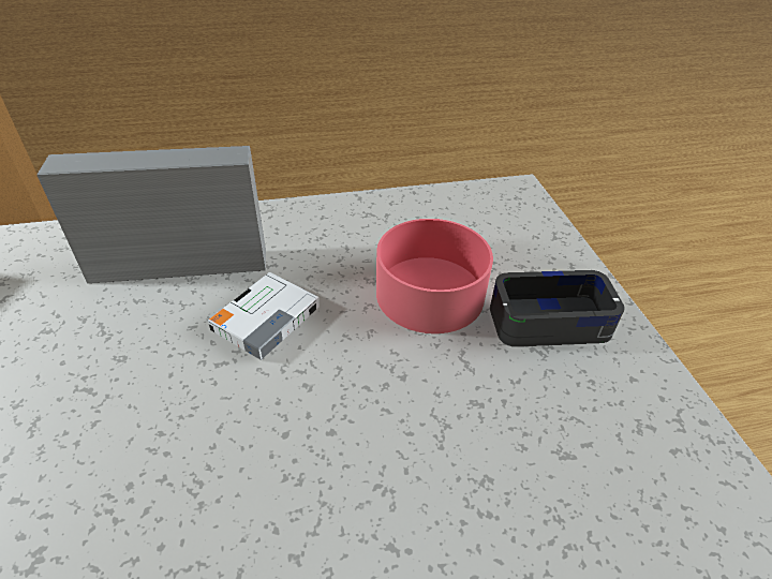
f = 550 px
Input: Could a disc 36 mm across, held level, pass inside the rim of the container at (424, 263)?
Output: yes
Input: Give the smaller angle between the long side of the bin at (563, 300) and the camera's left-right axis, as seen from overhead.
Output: 5 degrees
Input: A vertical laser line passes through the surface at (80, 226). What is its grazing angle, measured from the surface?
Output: 0 degrees
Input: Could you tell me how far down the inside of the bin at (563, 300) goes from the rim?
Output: 23 mm
